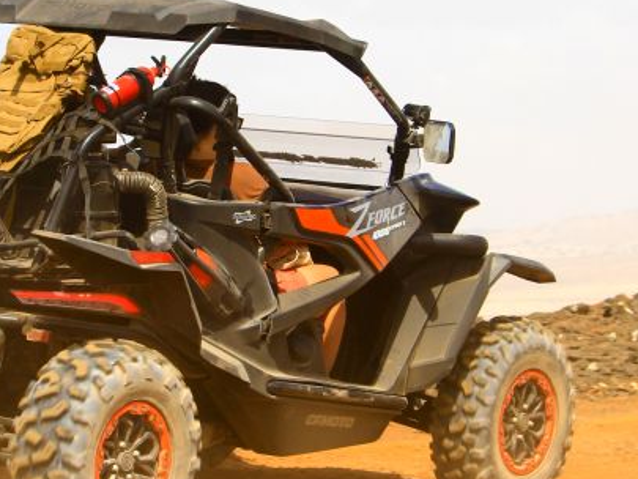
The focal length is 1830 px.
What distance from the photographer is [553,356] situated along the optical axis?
10.5m

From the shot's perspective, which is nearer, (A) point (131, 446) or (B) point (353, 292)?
(A) point (131, 446)

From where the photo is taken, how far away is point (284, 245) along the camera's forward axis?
9.61 metres

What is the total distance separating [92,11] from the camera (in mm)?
9199

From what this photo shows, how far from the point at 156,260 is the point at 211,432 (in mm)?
1333

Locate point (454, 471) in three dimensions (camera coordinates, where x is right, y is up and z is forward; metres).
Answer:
(0.74, -1.27, 10.08)

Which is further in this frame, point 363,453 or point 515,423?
point 363,453

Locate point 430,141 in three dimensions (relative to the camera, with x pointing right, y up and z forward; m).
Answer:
(0.62, 0.55, 10.18)

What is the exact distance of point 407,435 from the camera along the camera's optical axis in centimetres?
1411

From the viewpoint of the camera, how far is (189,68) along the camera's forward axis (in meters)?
8.86

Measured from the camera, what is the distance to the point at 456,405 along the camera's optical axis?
1011 centimetres

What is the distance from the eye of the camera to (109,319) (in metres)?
8.61

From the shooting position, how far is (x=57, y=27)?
9.31 meters

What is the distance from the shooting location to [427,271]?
10426 mm

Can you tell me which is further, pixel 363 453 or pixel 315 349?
pixel 363 453

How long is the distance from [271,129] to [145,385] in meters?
2.71

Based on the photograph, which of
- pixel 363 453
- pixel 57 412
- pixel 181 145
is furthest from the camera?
pixel 363 453

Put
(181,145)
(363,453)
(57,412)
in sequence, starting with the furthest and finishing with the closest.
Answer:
(363,453)
(181,145)
(57,412)

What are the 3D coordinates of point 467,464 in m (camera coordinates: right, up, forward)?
(0.81, -1.22, 10.03)

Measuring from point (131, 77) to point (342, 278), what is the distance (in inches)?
71.2

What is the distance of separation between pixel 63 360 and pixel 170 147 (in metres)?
1.44

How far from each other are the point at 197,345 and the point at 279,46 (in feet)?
6.60

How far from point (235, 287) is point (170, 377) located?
842 mm
